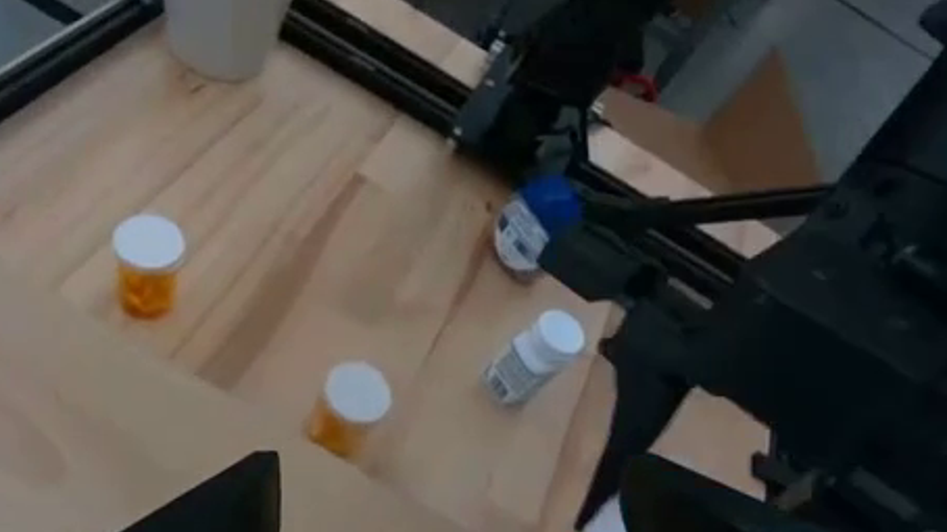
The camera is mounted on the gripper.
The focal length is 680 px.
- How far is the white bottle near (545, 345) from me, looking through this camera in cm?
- The white bottle near (545, 345) appears at a camera distance of 50.5 cm.
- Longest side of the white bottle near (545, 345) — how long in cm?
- From one end to the other, the white bottle near (545, 345) is roughly 9.3 cm.
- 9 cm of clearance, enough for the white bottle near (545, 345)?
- Yes.
